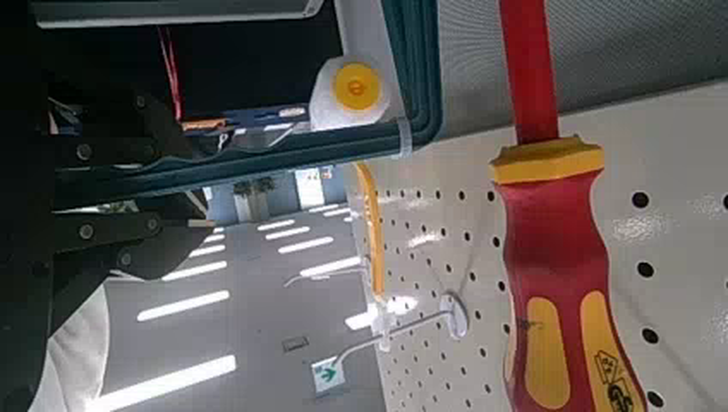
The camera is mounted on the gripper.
1. Camera-to-handle at pixel (x=258, y=169) range, in centimeters? Leave out the unit.
12.8
2. depth from camera for the point at (x=703, y=145)
(Unit: centimeters) Leave out the unit.
12.5
3. The point at (x=618, y=201) vs the point at (x=445, y=160): is the first one farther from the camera? Reply YES or NO.
NO.
4. How much is the distance from the point at (x=505, y=289) to the handle at pixel (x=258, y=169), in centimeters? Leave out the unit.
17.3
5. which of the point at (x=239, y=78) and the point at (x=364, y=359) does the camera see from farther away
point at (x=364, y=359)
6. Can you estimate how far the point at (x=241, y=302) is from the point at (x=618, y=201), in centimeters? Leave out the unit.
394.1
7. Depth check: is the point at (x=505, y=289) in front of the point at (x=241, y=302) from the camera's point of view? Reply YES or NO.
YES.
